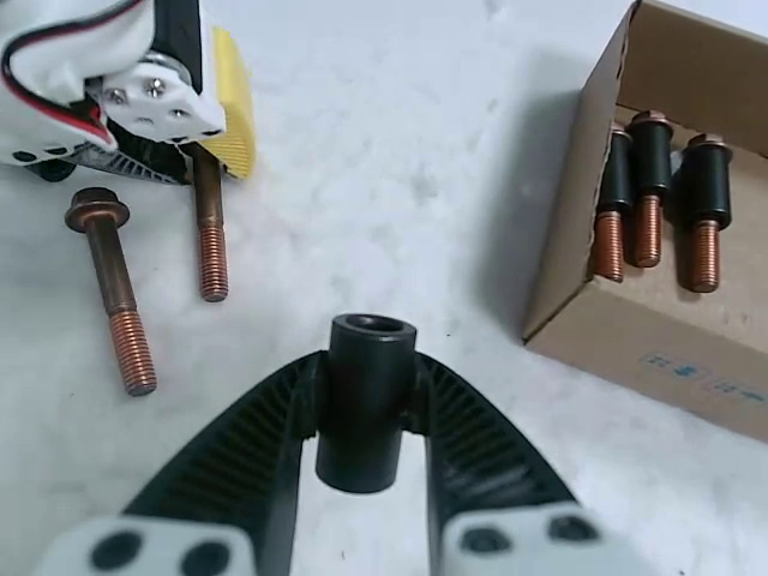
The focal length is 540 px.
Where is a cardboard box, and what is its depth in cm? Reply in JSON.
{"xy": [691, 351], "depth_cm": 15.1}
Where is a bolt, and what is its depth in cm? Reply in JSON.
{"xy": [97, 213], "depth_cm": 18.3}
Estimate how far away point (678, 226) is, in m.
0.218
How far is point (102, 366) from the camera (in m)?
0.184
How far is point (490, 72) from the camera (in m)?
0.267
